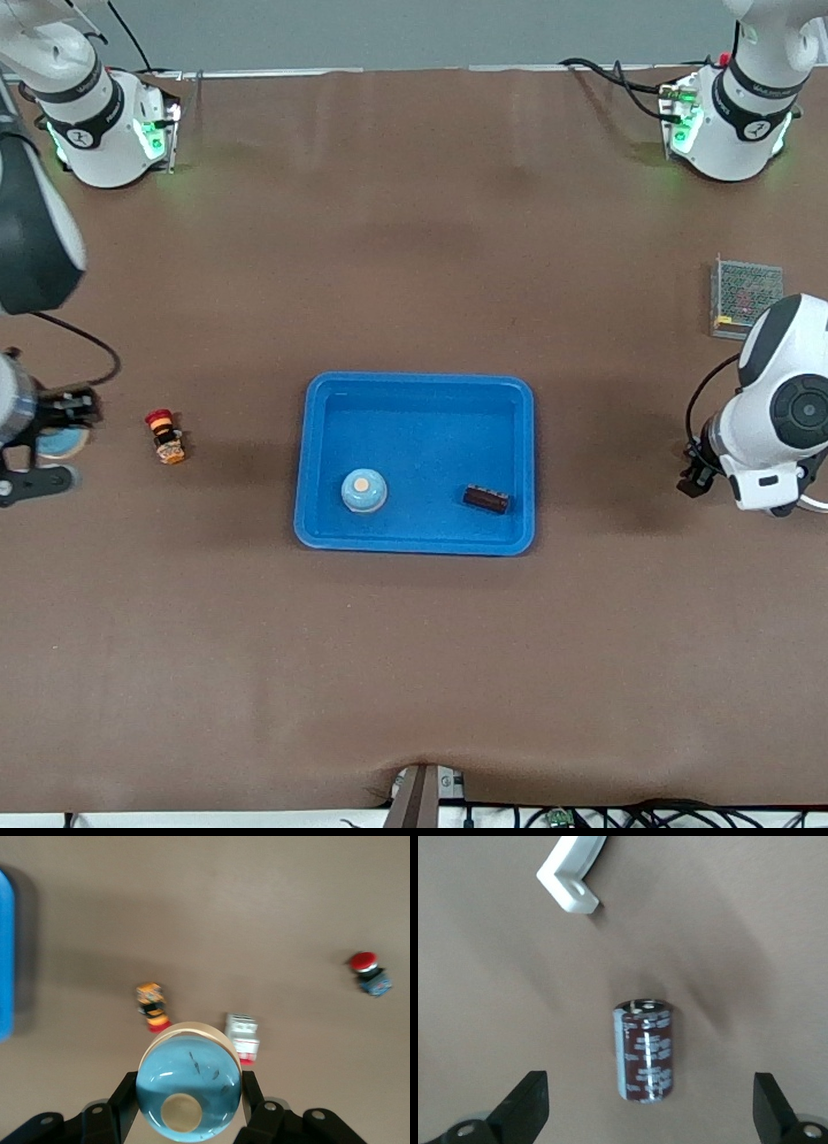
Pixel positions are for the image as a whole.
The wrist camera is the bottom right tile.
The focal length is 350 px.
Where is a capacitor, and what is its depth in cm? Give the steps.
Location: (644, 1051)
Edges: (642, 999), (645, 1102)
Size in pixels = √((645 − 642)² + (1102 − 999)²) = 103 px
Real size ≈ 5.2 cm
Distance from the camera = focal length × real size / size in pixels = 350 × 5.2 / 103 = 17.7 cm
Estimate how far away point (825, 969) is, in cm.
17.0
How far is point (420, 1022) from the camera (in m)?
0.233
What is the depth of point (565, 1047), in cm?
21.1
